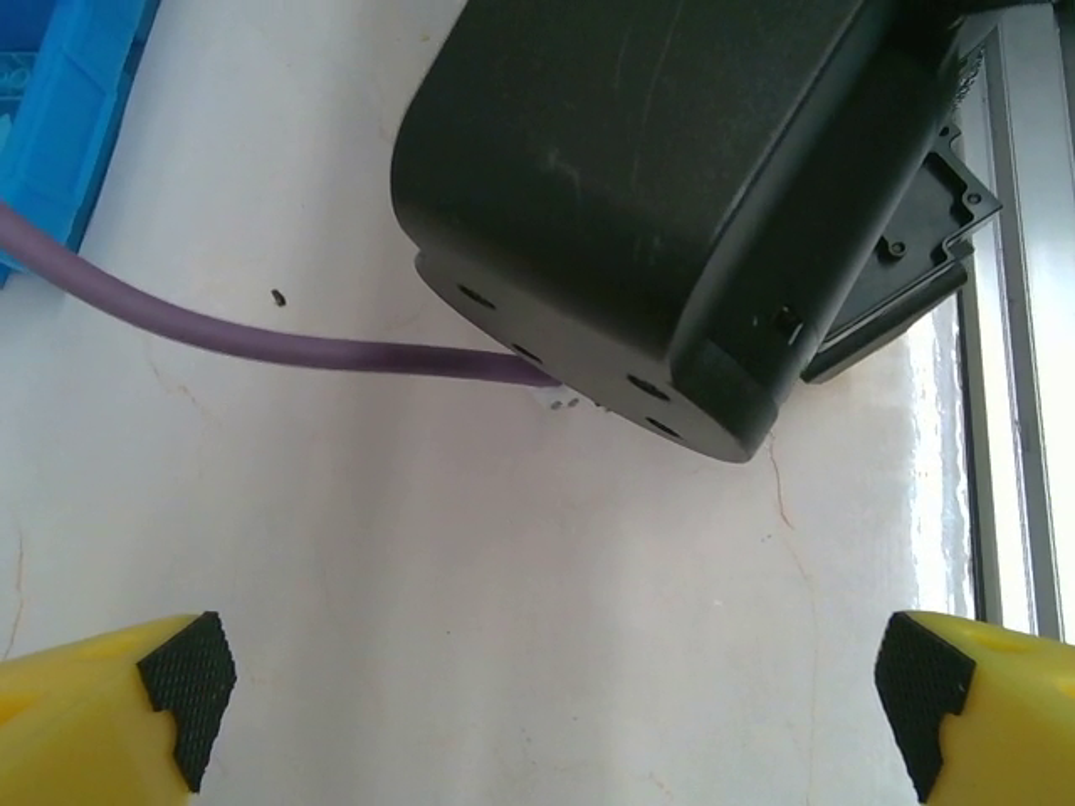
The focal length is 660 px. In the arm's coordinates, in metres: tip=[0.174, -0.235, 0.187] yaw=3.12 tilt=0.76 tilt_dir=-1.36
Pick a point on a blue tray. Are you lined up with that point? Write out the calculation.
Blue tray: pixel (69, 51)
Where the gripper would land, going straight down: (645, 616)
Error right in the picture ≈ -0.269 m
Error up in the picture ≈ 0.272 m
Picture right, in the arm's axes = (cos(yaw), sin(yaw)) = (cos(3.12), sin(3.12)) = (-1.000, 0.022)
Picture up, in the arm's axes = (-sin(yaw), cos(yaw)) = (-0.022, -1.000)
Move = error right × picture right + error up × picture up = -0.269 × (-1.000, 0.022) + 0.272 × (-0.022, -1.000) = (0.263, -0.278) m
Target = tip + move = (0.174, -0.235) + (0.263, -0.278) = (0.437, -0.513) m
Length of the move = √(0.263² + (-0.278)²) = 0.383 m
Lined up (within 0.02 m)? 0.383 ≥ 0.02, so no
